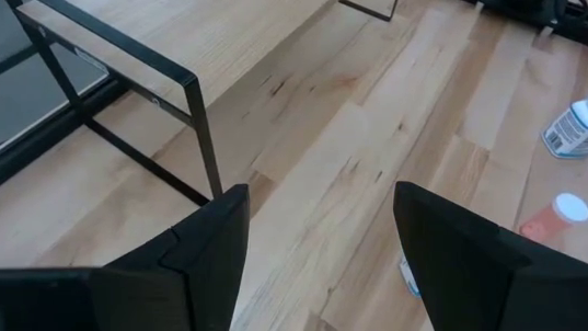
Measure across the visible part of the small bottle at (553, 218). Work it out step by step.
Physical size ≈ 2.6 cm
Endpoints: (547, 206), (560, 232)
Size in pixels = √((560 − 547)² + (232 − 206)²) = 29 px
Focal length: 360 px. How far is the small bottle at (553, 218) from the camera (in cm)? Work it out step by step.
Distance from the camera = focal length × physical size ÷ size in pixels = 360 × 2.6 ÷ 29 = 32.3 cm
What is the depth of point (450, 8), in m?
0.58
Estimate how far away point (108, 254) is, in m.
0.32
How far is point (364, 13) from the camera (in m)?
0.56
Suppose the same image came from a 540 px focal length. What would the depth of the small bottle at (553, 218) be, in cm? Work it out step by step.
Distance from the camera = focal length × physical size ÷ size in pixels = 540 × 2.6 ÷ 29 = 48.4 cm
